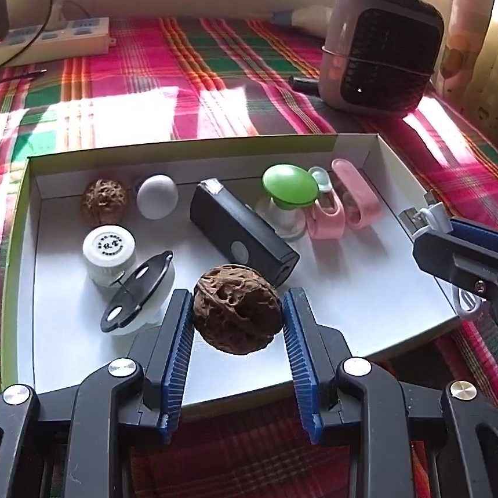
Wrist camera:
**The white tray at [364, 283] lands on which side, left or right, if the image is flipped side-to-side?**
Left.

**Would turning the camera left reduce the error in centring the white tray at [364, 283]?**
No.

